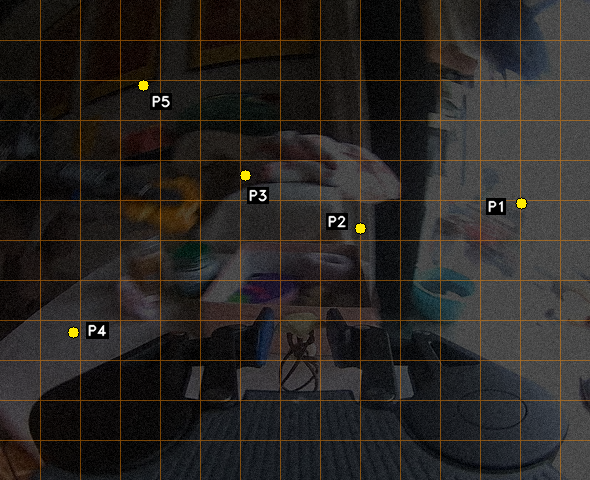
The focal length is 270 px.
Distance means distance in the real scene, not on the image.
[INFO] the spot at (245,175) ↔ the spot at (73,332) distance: 67.9 centimeters
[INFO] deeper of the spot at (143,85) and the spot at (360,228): The spot at (143,85)
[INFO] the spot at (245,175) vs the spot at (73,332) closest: The spot at (73,332)
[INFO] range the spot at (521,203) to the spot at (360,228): 195.0 centimeters
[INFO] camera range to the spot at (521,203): 178.3 centimeters
